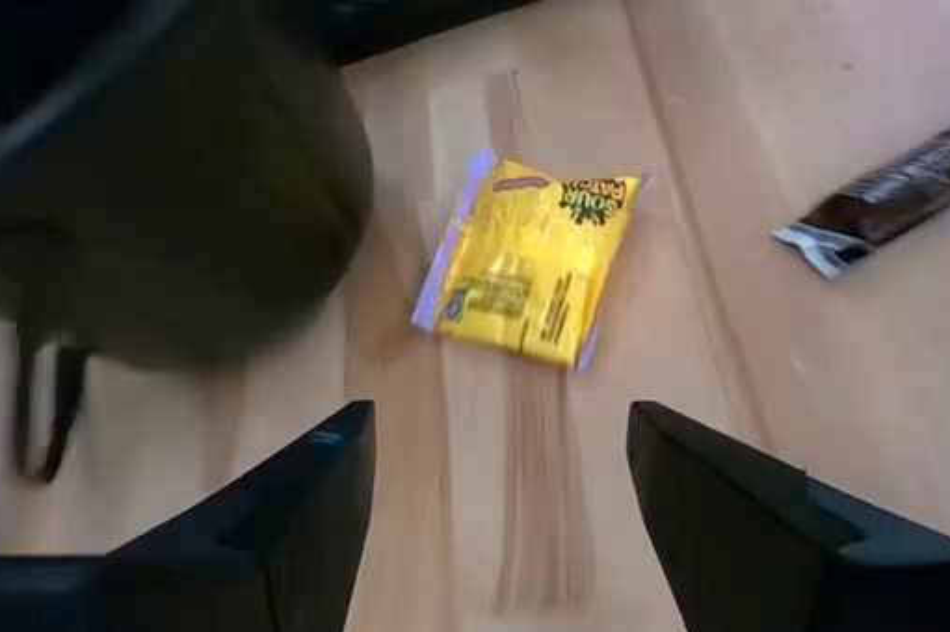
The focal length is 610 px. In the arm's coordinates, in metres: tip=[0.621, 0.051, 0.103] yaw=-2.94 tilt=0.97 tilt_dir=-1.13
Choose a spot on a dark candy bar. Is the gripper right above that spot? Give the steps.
Dark candy bar: at (910, 186)
Spot straight below the gripper: (592, 549)
Error right in the image ≈ 0.113 m
Error up in the image ≈ 0.098 m
Image right, in the arm's axes = (cos(yaw), sin(yaw)) = (cos(-2.94), sin(-2.94)) = (-0.980, -0.200)
Image up, in the arm's axes = (-sin(yaw), cos(yaw)) = (0.200, -0.980)
Move = error right × image right + error up × image up = 0.113 × (-0.980, -0.200) + 0.098 × (0.200, -0.980) = (-0.091, -0.119) m
Goal = tip + move = (0.621, 0.051) + (-0.091, -0.119) = (0.530, -0.068) m
Length of the move = √((-0.091)² + (-0.119)²) = 0.150 m
Lined up (within 0.02 m)? 0.150 ≥ 0.02, so no
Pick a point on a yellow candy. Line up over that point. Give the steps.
Yellow candy: at (530, 251)
Spot straight below the gripper: (592, 549)
Error right in the image ≈ -0.008 m
Error up in the image ≈ 0.100 m
Image right, in the arm's axes = (cos(yaw), sin(yaw)) = (cos(-2.94), sin(-2.94)) = (-0.980, -0.200)
Image up, in the arm's axes = (-sin(yaw), cos(yaw)) = (0.200, -0.980)
Move = error right × image right + error up × image up = -0.008 × (-0.980, -0.200) + 0.100 × (0.200, -0.980) = (0.028, -0.096) m
Goal = tip + move = (0.621, 0.051) + (0.028, -0.096) = (0.649, -0.045) m
Length of the move = √(0.028² + (-0.096)²) = 0.100 m
Lined up before moving (within 0.02 m)? 0.100 ≥ 0.02, so no
